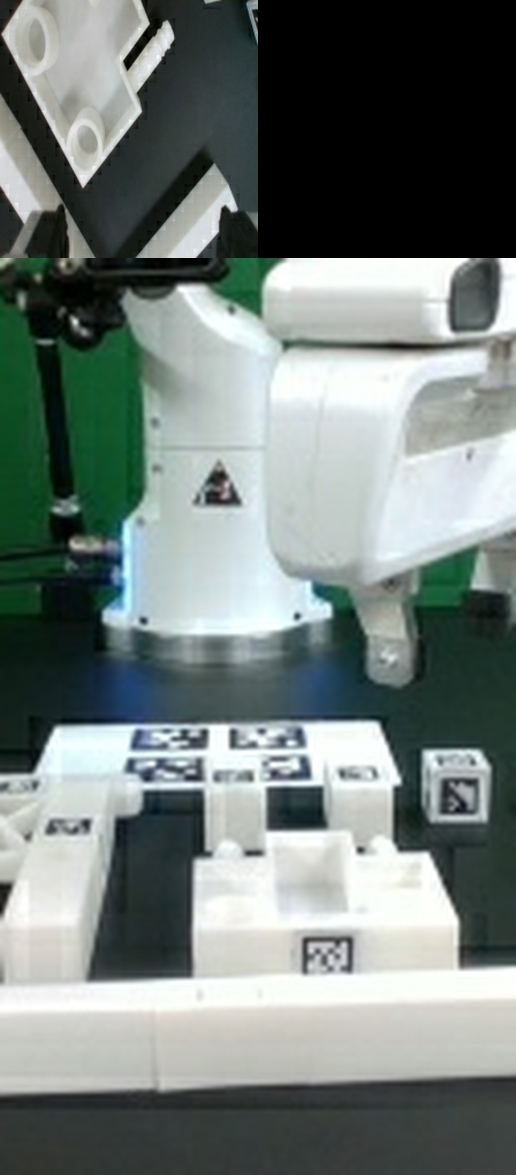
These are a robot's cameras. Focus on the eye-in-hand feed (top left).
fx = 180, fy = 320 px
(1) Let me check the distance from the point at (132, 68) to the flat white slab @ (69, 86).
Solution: Close to 6.5 cm.
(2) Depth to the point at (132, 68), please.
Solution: That's 17.3 cm.
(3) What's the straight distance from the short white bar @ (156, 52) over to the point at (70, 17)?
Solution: I'd say 8.4 cm.
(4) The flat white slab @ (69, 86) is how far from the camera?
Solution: Approximately 18.6 cm.
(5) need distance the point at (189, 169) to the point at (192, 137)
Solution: I get 2.2 cm.
